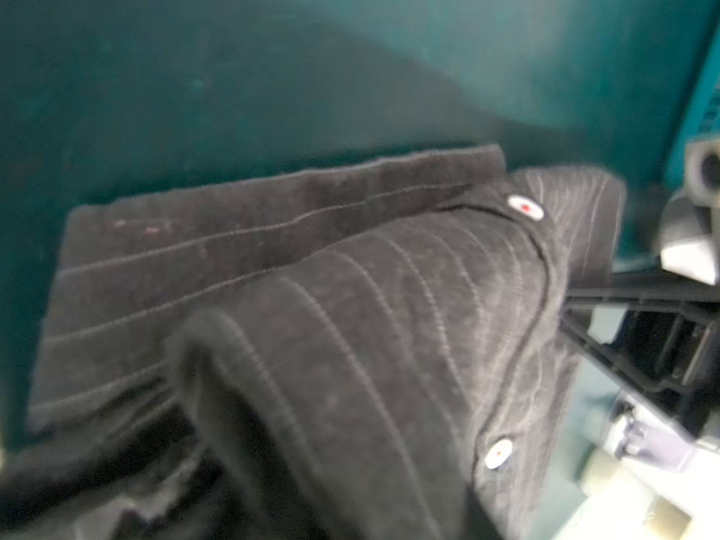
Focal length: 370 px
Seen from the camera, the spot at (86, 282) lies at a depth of 7cm.
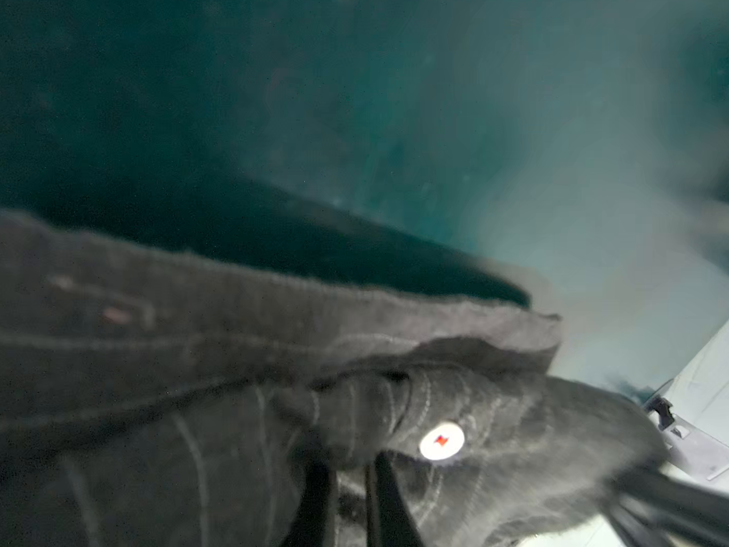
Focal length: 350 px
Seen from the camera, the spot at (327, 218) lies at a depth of 6cm.
